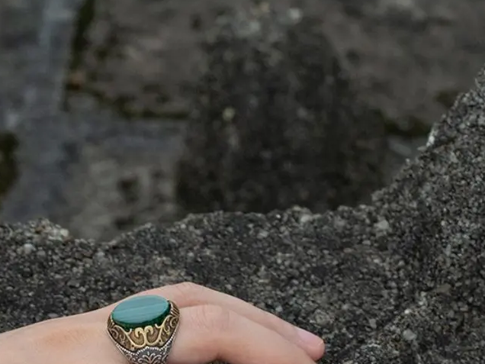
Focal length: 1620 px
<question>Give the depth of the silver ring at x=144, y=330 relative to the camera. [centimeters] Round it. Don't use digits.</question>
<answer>Fifty centimetres.</answer>
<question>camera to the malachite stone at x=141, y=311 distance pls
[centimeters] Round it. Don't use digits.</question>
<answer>Fifty-one centimetres.</answer>
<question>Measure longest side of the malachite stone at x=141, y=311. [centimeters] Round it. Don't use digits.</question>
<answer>Two centimetres.</answer>
